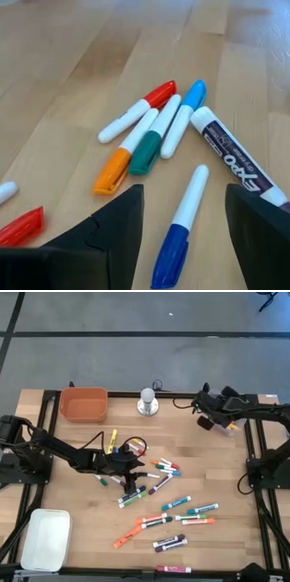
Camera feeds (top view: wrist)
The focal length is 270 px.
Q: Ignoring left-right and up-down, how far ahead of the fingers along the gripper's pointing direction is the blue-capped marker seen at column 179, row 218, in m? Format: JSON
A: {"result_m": 0.045}
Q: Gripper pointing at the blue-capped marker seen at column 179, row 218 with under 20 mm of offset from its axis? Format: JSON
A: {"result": false}
